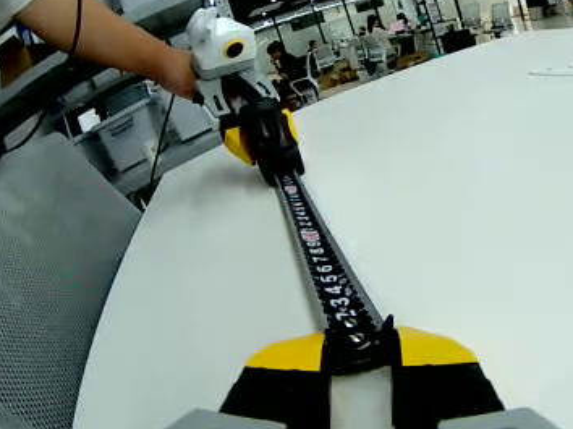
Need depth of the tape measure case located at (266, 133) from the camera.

Measured from the camera, the tape measure case located at (266, 133) is 13.3 in away.

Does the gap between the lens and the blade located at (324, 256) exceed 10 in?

Nope.

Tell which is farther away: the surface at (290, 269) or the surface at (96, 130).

Out of the surface at (290, 269) and the surface at (96, 130), the one further from the camera is the surface at (96, 130).

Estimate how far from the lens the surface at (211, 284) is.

From the viewpoint of this photo, the surface at (211, 284) is 9.1 in away.

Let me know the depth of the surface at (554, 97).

The distance between the lens and the surface at (554, 97) is 10.3 in.

